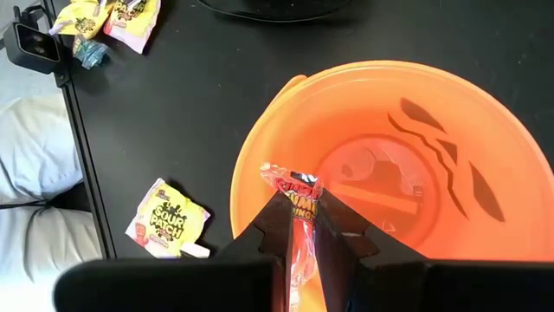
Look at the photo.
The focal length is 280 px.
the yellow candy near (x=169, y=219) range from camera - 28.9 centimetres
the reddish wrapped candy near (x=297, y=192) depth (from camera) - 9.8 centimetres
lens-to-point (x=531, y=243) distance - 12.2 centimetres
